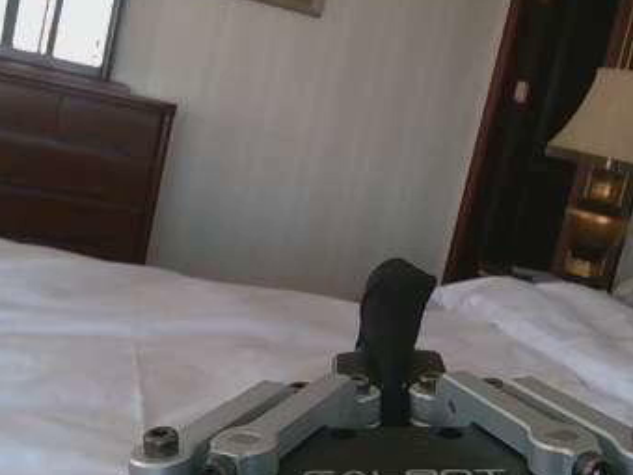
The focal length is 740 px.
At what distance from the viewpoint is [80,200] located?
2.71m

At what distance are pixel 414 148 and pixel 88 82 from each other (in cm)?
160.5

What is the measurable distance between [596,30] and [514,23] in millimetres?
401

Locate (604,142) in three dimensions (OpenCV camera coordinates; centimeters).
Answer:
(91.7, -30.2, 228.9)

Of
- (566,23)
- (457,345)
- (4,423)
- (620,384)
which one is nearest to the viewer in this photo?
(4,423)

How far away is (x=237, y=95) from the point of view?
3276 millimetres

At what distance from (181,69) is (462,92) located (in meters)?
1.39

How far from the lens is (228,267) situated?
11.286 ft

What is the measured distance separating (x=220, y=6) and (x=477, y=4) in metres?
1.28

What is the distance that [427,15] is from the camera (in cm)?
347.6

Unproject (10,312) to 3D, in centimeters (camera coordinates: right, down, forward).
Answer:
(-39.6, 9.6, 97.1)

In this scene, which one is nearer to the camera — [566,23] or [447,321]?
[447,321]

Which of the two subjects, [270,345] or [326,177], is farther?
[326,177]

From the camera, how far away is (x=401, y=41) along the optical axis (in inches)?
136.39

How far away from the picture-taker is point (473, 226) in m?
3.66

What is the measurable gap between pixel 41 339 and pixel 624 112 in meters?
1.97

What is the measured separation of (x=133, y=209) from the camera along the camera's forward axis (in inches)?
109.39

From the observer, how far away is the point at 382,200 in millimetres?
3614

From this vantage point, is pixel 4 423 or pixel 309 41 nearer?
pixel 4 423

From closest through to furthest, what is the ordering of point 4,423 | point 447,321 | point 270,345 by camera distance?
1. point 4,423
2. point 270,345
3. point 447,321

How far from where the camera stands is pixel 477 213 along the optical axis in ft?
11.97

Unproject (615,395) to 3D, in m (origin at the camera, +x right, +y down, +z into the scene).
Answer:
(0.485, 0.256, 1.185)

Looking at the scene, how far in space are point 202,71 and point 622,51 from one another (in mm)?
1741
